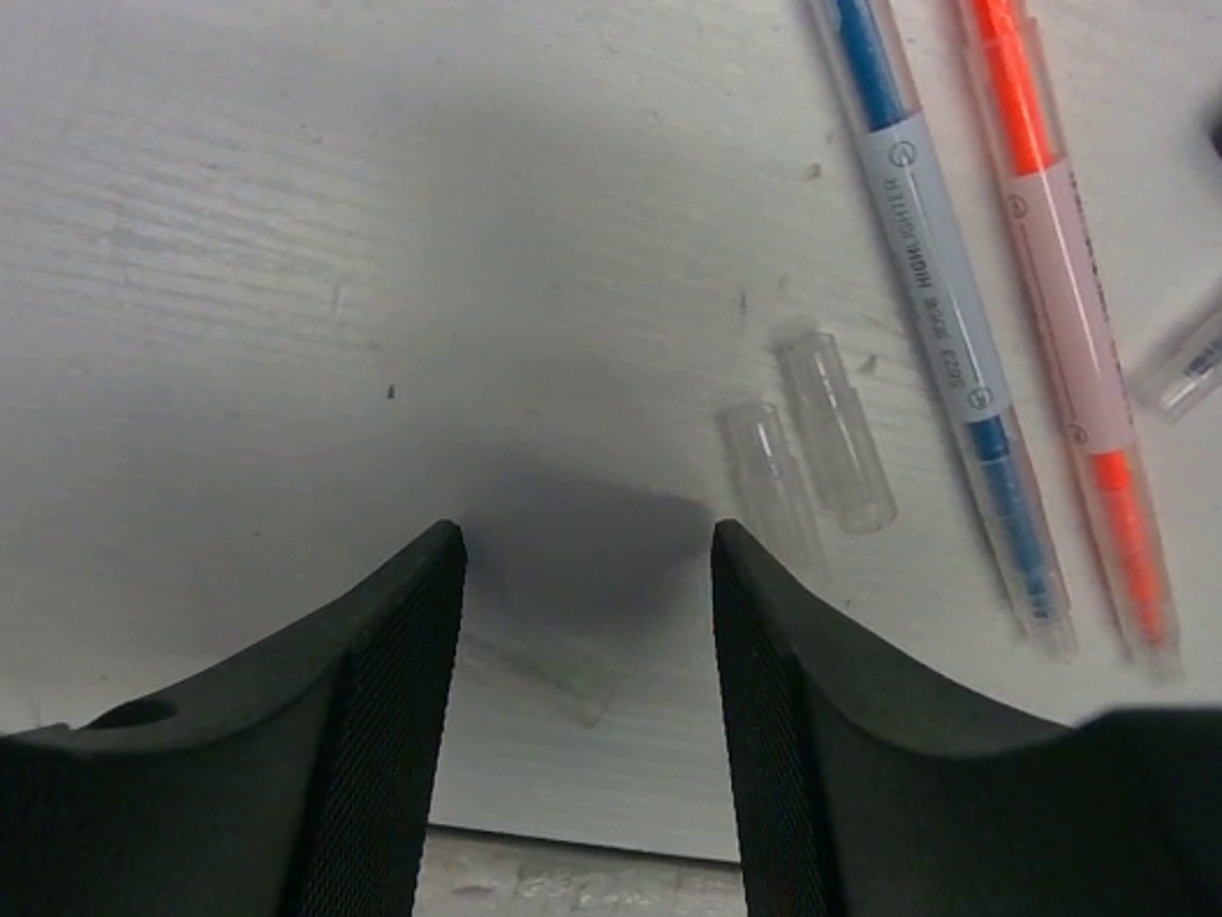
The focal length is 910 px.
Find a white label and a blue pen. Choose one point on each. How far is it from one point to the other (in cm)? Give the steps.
White label: pixel (901, 167), depth ≈ 12.8 cm
Blue pen: pixel (855, 21), depth ≈ 12.2 cm
Difference in the image plane ≈ 2.0 cm
Depth difference = 12.8 − 12.2 = 0.6 cm
Total distance = √(difference in the image plane² + depth difference²) = √(2.0² + 0.6²) = 2.1 cm
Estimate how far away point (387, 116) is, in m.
0.126
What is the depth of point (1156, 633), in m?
0.164
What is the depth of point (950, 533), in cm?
15.6
